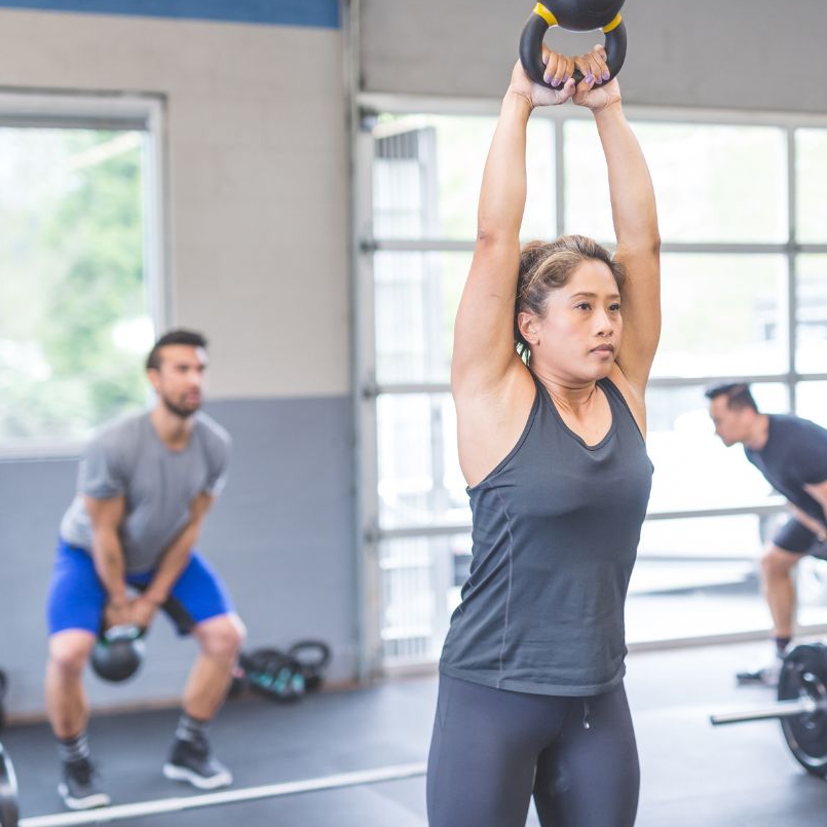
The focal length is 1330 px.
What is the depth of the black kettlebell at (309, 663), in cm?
489.8
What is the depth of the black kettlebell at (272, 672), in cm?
476.6
